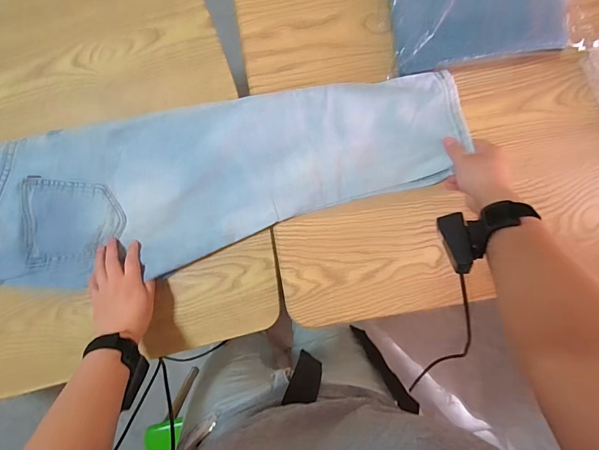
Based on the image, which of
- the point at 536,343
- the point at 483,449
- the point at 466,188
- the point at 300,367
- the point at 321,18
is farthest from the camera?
the point at 321,18

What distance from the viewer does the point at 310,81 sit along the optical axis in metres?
0.546

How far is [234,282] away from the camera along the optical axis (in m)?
0.561

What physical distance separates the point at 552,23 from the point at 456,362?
3.607 feet

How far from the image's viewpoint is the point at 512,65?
581 mm

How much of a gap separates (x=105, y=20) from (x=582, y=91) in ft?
2.324

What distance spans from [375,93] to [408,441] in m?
0.450

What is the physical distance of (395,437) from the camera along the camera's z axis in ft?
0.721

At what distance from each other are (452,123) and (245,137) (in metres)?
0.292

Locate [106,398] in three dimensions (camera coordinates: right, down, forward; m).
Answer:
(-0.207, 0.185, 0.370)

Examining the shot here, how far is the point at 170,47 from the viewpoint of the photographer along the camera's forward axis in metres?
0.519

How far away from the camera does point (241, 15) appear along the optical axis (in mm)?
531

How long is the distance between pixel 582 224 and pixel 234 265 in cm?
53.0

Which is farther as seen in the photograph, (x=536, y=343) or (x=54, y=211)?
(x=54, y=211)

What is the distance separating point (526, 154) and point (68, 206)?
683mm

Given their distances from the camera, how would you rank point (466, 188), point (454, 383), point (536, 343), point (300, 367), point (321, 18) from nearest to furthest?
1. point (536, 343)
2. point (300, 367)
3. point (466, 188)
4. point (321, 18)
5. point (454, 383)

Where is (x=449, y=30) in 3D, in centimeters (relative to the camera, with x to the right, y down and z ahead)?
(19.8, -26.1, 51.7)

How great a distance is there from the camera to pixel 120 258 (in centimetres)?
50.0

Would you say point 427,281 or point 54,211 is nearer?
point 54,211

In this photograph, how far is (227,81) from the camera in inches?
21.13

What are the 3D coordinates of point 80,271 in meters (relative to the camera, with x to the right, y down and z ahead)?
(-0.331, 0.069, 0.517)

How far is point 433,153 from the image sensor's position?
54.5 centimetres
